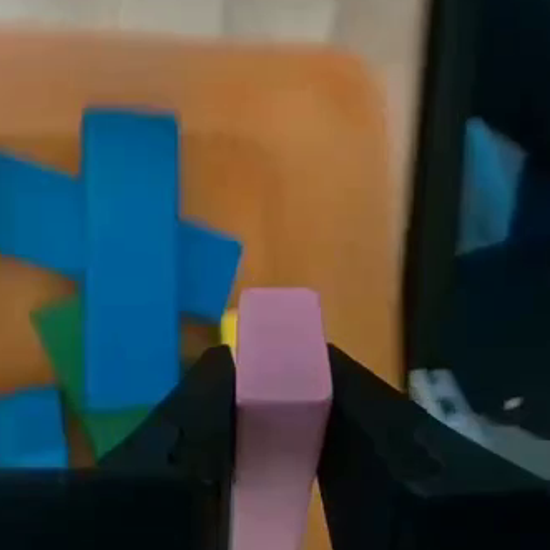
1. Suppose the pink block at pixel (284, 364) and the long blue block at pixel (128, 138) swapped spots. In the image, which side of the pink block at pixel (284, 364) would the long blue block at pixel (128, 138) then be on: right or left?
right
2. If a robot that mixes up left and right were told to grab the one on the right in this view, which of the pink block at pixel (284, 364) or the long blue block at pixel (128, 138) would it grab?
the long blue block
